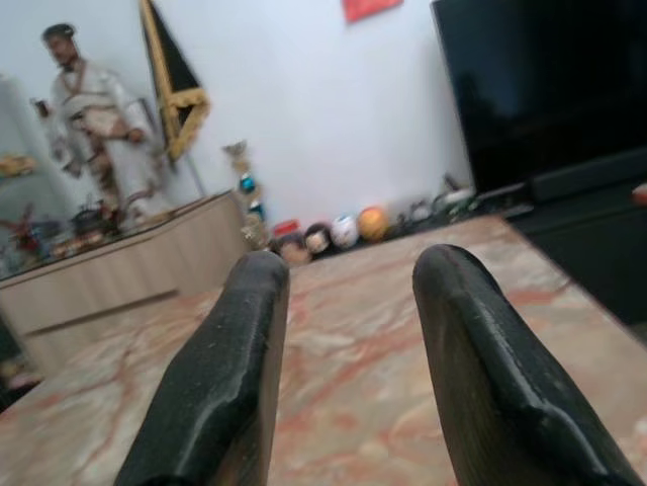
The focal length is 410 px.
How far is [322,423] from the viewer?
15.08 inches

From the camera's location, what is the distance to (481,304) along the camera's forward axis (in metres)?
0.074

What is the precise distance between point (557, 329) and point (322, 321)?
309mm

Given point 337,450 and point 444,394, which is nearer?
point 444,394

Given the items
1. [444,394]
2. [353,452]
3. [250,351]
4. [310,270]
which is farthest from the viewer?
[310,270]

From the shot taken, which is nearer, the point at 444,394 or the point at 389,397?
the point at 444,394

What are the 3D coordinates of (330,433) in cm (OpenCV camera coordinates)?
(0.2, 17.4, 36.7)

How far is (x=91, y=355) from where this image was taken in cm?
79.8

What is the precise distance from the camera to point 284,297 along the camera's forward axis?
91 mm

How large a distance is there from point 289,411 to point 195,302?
0.537 metres

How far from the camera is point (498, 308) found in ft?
0.237

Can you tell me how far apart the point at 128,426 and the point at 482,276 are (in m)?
0.539

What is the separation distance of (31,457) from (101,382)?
0.155 metres

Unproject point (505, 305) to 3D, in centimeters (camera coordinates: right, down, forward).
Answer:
(3.3, 1.2, 7.4)

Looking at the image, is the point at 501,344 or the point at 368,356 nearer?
the point at 501,344

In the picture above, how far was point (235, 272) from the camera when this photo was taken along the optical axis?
0.301 feet

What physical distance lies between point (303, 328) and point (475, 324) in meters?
0.543

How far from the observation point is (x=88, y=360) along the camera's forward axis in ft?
2.551

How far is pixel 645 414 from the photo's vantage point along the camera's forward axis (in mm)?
283

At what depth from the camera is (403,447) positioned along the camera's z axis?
0.325m

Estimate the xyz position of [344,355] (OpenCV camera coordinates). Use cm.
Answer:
(2.0, 13.7, 48.8)

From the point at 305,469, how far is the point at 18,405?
0.630 meters

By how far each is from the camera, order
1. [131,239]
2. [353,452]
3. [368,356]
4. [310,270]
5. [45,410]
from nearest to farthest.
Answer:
1. [353,452]
2. [368,356]
3. [45,410]
4. [310,270]
5. [131,239]
